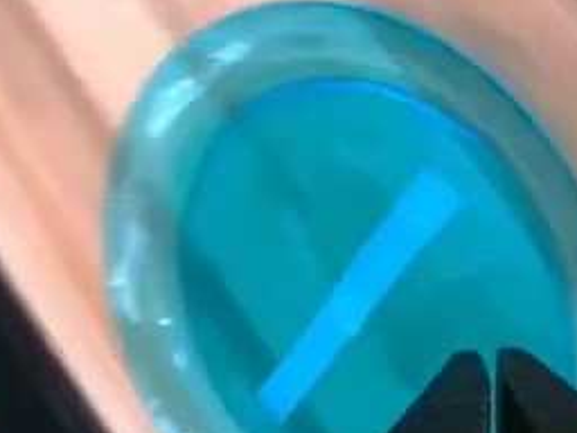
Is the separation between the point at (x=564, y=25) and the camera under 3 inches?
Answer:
no
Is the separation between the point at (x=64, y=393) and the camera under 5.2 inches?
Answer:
no
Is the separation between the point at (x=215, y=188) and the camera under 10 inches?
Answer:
yes
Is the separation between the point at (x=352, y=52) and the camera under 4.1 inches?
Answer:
no
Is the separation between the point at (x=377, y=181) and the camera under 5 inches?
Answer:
no
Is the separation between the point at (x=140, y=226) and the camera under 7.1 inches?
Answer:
no
